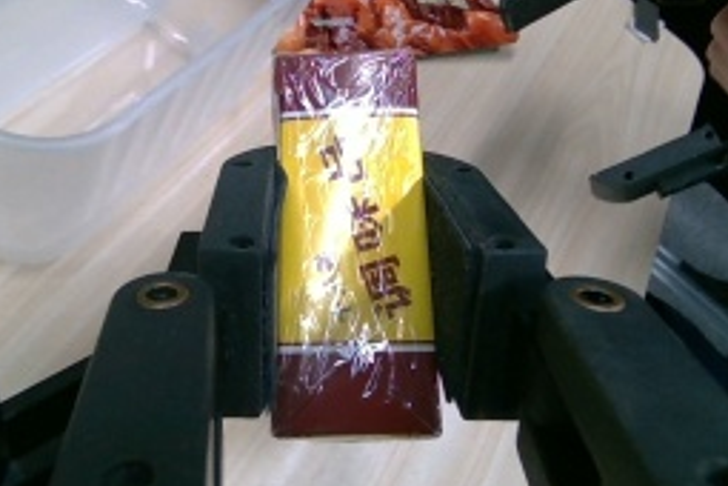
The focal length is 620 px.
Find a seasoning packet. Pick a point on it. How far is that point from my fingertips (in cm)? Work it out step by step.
Where the fingertips would meet: pixel (360, 213), depth ≈ 11.2 cm
Seasoning packet: pixel (358, 387), depth ≈ 9.7 cm
Forward = object depth − fingertip depth = 9.7 − 11.2 = -1.5 cm
Right of the fingertips ≈ -0.2 cm
Down from the fingertips ≈ 2.7 cm
Distance = √(forward² + right² + down²) = √((-1.5)² + (-0.2)² + 2.7²) = 3.1 cm
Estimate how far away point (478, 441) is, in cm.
24.0
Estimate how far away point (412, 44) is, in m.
0.336
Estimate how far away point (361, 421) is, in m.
0.095
